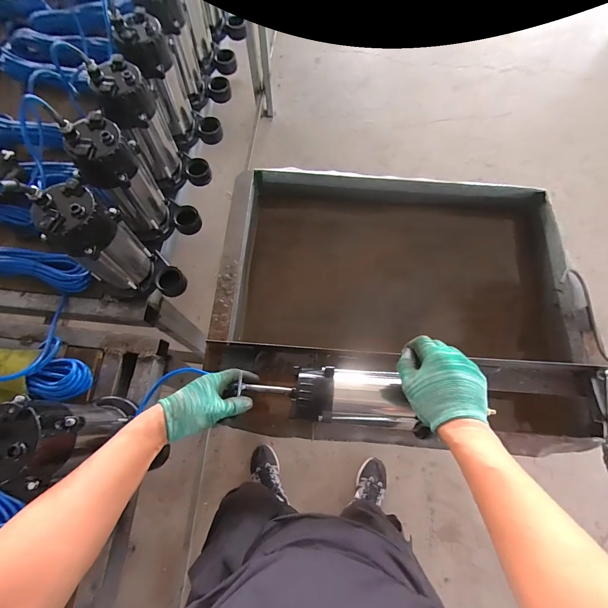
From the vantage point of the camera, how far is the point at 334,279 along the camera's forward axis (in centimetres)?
85.8

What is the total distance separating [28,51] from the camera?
35.20 inches

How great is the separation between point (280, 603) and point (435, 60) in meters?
2.865

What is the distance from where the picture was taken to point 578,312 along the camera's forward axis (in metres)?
0.665

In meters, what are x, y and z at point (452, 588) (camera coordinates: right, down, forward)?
(0.538, 1.040, 1.165)

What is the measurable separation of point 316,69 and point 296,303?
1.963 meters

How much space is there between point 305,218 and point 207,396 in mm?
567

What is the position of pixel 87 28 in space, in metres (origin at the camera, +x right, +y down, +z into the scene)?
(-0.616, -0.780, 0.913)

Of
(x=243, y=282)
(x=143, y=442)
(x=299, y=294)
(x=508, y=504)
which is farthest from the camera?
(x=299, y=294)

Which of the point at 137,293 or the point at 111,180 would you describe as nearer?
the point at 111,180

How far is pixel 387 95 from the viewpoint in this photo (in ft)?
6.908

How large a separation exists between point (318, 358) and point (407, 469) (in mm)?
939

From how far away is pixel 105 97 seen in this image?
21.32 inches

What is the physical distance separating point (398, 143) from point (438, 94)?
0.684 m

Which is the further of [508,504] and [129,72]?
[129,72]

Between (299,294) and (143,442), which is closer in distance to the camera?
(143,442)

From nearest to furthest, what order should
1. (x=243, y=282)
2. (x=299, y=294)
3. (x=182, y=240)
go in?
(x=243, y=282), (x=299, y=294), (x=182, y=240)

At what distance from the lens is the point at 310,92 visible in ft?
6.830

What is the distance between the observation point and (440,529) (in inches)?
48.19

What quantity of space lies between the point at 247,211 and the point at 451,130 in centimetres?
176.7

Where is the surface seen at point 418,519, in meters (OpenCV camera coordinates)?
(0.446, 0.840, 1.248)

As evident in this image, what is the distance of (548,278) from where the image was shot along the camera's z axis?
755 mm

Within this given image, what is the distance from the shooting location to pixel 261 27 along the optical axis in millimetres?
1543
